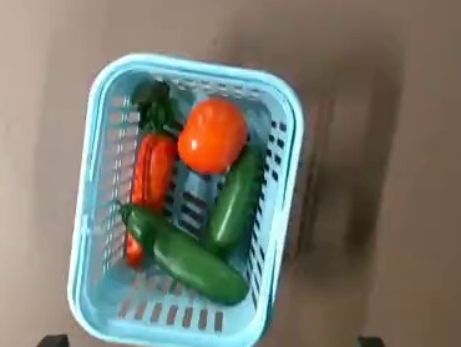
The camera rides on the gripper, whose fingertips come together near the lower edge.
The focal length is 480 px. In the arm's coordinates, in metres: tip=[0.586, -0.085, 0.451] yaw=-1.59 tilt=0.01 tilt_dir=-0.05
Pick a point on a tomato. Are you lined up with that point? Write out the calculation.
Tomato: pixel (213, 135)
Where the gripper would land: (237, 181)
Error right in the image ≈ -0.025 m
Error up in the image ≈ 0.056 m
Image right, in the arm's axes = (cos(yaw), sin(yaw)) = (cos(-1.59), sin(-1.59)) = (-0.019, -1.000)
Image up, in the arm's axes = (-sin(yaw), cos(yaw)) = (1.000, -0.019)
Move = error right × image right + error up × image up = -0.025 × (-0.019, -1.000) + 0.056 × (1.000, -0.019) = (0.056, 0.024) m
Goal = tip + move = (0.586, -0.085) + (0.056, 0.024) = (0.642, -0.061) m
Distance to move = √(0.056² + 0.024²) = 0.061 m
Lined up (within 0.02 m)? 0.061 ≥ 0.02, so no
